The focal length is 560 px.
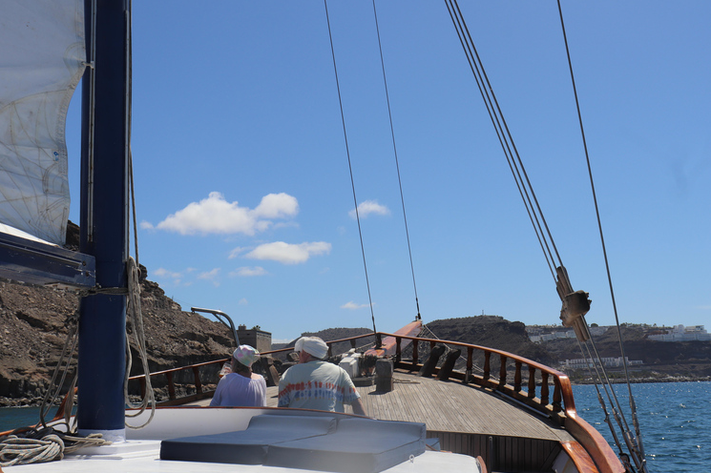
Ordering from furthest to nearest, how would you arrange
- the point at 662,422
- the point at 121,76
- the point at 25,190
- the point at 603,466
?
the point at 662,422 > the point at 603,466 > the point at 121,76 > the point at 25,190

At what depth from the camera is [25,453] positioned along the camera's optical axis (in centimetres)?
227

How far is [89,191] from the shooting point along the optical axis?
286 centimetres

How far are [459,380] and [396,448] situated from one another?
26.8 feet

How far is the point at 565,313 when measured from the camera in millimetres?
4369

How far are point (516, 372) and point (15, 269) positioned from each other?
681 centimetres

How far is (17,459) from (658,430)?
40264 millimetres

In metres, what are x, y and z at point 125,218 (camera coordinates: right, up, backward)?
(-1.19, 0.09, -2.89)

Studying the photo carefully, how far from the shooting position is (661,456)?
2368cm

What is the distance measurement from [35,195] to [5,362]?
186ft

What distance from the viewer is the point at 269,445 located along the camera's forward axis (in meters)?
2.09

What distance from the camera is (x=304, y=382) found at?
415 cm

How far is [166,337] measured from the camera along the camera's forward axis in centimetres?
6606

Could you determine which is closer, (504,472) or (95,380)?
(95,380)

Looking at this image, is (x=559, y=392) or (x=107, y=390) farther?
(x=559, y=392)

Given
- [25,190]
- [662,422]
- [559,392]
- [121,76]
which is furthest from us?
[662,422]

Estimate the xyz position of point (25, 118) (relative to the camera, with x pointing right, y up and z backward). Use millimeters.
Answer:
(-1487, 531, -2523)

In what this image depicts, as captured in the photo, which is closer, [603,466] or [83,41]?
[83,41]

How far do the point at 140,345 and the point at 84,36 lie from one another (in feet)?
5.15

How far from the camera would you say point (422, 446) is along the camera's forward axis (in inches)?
94.0

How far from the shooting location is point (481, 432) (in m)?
5.82

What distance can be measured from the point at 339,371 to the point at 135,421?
1.53 metres

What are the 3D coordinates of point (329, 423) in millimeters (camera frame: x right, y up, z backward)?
(-122, -892, -2658)
